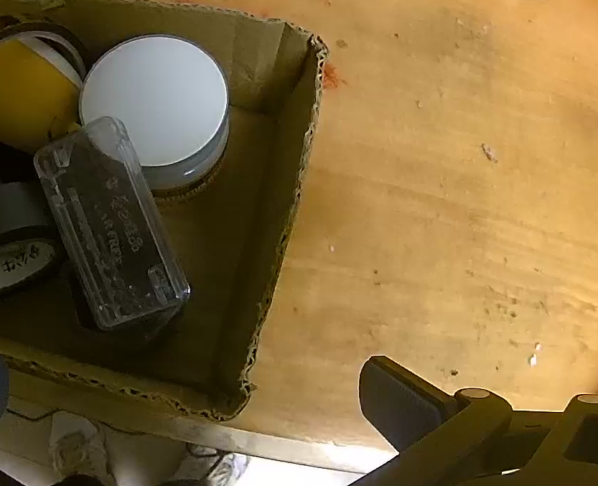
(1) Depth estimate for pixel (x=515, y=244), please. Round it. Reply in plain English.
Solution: Roughly 10 in from the viewpoint.
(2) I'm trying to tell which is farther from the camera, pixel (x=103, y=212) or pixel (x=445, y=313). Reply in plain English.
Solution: It would be pixel (x=445, y=313).
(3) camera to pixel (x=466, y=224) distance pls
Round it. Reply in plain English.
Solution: Around 10 in.
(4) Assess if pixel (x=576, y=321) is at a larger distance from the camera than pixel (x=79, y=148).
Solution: Yes
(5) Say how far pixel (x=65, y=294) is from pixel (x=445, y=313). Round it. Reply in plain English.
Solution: The distance is about 7 in.
